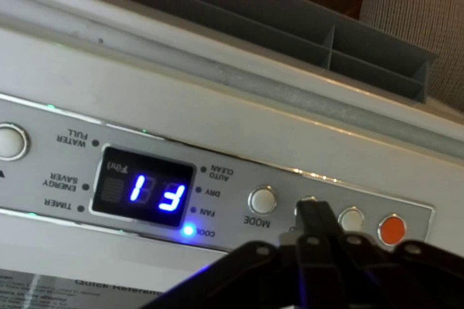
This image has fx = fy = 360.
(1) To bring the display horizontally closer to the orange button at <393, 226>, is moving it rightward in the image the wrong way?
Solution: no
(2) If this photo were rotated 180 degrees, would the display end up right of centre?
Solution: yes
